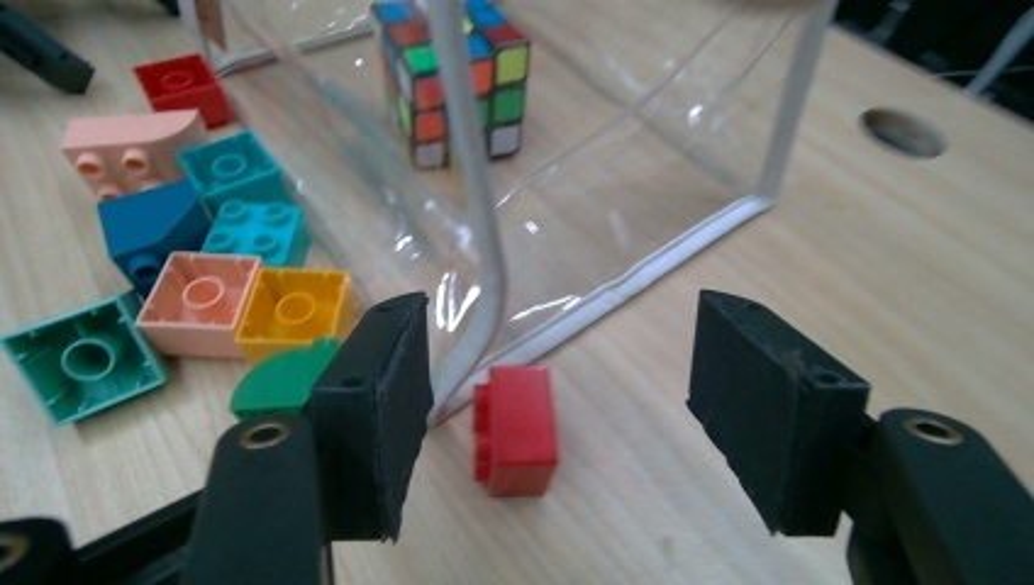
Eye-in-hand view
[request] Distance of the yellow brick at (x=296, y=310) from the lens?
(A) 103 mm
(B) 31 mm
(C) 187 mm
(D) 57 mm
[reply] C
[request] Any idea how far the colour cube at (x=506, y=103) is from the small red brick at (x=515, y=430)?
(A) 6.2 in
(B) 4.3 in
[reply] A
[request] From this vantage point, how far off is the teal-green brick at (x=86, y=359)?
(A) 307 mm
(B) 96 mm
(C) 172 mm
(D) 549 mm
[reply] C
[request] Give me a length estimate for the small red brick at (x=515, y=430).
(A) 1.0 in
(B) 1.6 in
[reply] B
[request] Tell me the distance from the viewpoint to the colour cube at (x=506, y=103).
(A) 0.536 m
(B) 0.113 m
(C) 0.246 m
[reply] C
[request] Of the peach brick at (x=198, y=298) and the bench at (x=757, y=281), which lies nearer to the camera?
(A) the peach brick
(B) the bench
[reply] A
